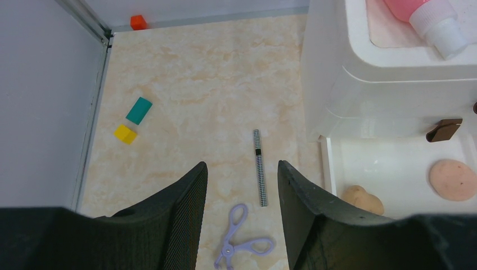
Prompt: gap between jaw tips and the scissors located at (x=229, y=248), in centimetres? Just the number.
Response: 26.3

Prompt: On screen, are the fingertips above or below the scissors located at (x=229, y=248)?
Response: Above.

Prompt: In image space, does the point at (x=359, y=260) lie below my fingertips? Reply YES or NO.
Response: YES.

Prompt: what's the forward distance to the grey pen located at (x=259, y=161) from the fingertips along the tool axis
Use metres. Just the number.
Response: 0.150

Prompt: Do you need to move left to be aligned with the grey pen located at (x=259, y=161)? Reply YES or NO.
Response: NO.

